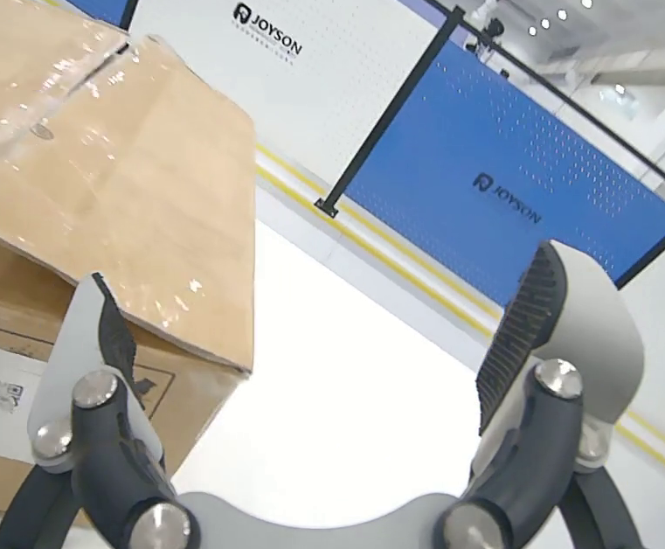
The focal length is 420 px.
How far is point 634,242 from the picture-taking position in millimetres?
2058

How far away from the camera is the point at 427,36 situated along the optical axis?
1882mm

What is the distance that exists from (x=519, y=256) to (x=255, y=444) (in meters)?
2.164

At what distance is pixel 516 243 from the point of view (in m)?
2.213

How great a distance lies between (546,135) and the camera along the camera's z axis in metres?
1.953

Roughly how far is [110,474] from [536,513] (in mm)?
67

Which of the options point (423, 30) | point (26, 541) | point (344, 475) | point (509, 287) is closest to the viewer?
point (26, 541)

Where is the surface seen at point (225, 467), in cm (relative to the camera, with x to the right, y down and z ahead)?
(-8.1, 14.7, 33.6)

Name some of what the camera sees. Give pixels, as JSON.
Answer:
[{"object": "box", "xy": [9, 116]}]

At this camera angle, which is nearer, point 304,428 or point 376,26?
point 304,428

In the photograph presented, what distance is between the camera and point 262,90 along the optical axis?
2.178 m

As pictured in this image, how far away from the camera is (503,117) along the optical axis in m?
1.968

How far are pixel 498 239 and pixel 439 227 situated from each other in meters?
0.315

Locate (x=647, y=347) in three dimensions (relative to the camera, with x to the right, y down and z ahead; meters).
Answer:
(1.666, 0.409, 2.235)

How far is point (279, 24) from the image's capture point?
1998mm

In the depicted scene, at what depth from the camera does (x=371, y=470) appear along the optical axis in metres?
0.401

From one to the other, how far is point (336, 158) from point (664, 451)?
2437 millimetres

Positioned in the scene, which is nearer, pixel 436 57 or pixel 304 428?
pixel 304 428
